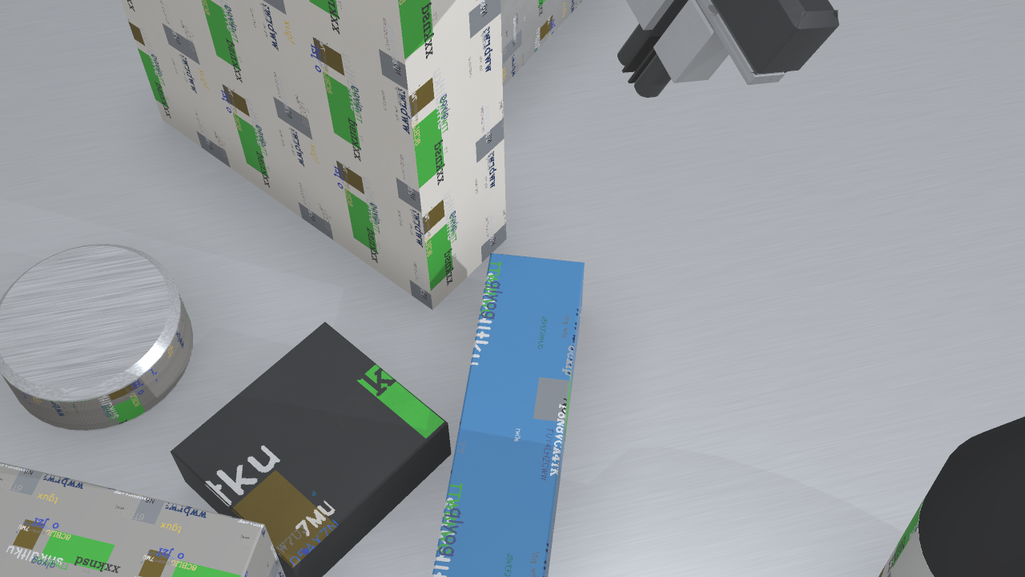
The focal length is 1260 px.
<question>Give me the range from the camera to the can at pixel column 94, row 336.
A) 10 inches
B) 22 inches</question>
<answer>B</answer>
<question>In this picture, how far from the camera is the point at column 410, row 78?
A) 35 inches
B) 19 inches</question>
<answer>B</answer>
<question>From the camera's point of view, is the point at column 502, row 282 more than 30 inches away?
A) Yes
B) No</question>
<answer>B</answer>
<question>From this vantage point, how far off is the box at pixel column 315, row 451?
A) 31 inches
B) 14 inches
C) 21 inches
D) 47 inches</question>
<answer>C</answer>
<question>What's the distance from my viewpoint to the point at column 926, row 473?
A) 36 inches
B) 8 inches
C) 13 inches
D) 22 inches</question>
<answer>D</answer>
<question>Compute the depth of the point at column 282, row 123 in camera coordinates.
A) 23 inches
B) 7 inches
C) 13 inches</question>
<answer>A</answer>
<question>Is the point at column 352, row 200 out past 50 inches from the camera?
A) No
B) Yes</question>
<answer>A</answer>
